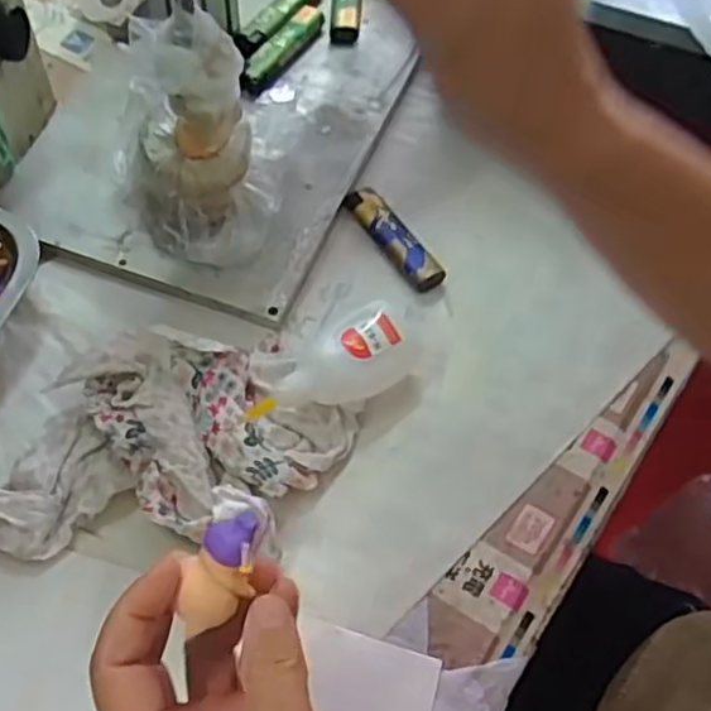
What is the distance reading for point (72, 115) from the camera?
53.9 centimetres

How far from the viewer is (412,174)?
51.2cm

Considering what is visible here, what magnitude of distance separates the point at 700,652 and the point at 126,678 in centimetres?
34.8

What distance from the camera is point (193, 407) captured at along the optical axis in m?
0.40

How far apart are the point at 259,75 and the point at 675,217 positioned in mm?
303

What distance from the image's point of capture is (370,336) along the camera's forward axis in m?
0.42

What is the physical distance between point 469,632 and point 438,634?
0.048 ft

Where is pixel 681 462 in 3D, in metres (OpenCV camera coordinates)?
(0.294, 0.109, 0.772)

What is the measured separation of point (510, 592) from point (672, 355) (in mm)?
165

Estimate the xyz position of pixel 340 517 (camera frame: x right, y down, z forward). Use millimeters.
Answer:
(-10, 85, 393)

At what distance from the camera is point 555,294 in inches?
18.32

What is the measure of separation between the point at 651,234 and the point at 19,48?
1.175ft

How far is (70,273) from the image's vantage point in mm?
468

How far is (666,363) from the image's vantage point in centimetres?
46.1

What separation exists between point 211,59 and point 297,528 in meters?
0.23

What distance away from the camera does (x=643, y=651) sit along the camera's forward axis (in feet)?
1.51

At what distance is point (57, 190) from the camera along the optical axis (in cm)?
49.4

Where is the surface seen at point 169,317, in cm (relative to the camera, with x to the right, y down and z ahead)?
(-11.2, -1.9, 45.7)
